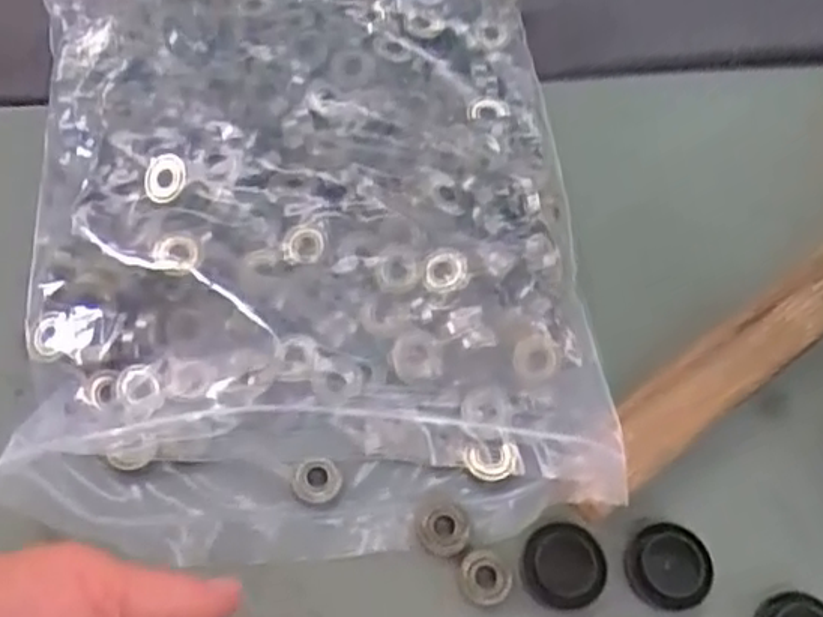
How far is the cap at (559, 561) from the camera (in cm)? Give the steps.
Opposite edges: (565, 522), (565, 610)
Physical size ≈ 3.4 cm
Size in the image = 610 - 522 = 88 px
Focal length ≈ 880 px
Depth = focal length · physical size / size in the image = 880 · 3.4 / 88 = 34.0 cm
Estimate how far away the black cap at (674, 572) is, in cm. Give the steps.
Opposite edges: (624, 566), (713, 566)
Physical size ≈ 3.5 cm
Size in the image = 713 - 624 = 89 px
Depth = focal length · physical size / size in the image = 880 · 3.5 / 89 = 34.6 cm
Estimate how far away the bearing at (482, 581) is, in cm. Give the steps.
Opposite edges: (485, 548), (485, 607)
Physical size ≈ 2.3 cm
Size in the image = 607 - 548 = 59 px
Depth = focal length · physical size / size in the image = 880 · 2.3 / 59 = 34.3 cm
